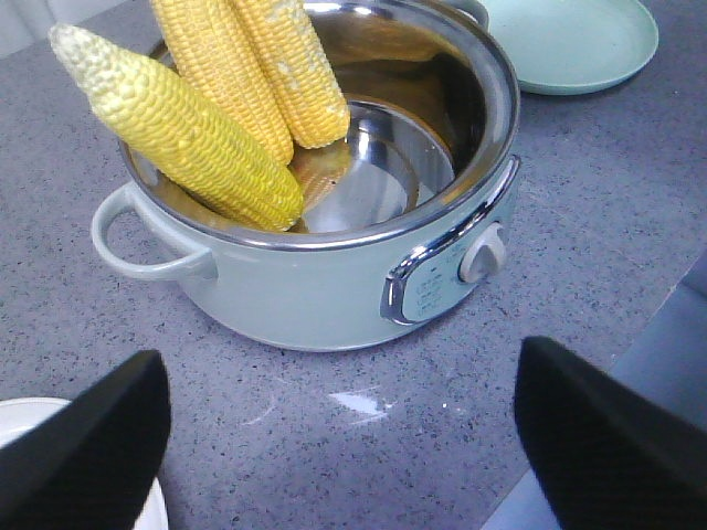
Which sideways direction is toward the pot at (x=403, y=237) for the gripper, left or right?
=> right
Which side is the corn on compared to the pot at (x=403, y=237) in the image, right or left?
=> left
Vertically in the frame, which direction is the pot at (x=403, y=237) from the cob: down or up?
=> down
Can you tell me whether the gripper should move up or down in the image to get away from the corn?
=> down
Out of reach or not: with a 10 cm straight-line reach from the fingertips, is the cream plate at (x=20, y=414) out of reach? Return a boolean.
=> true
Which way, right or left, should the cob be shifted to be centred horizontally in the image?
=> right
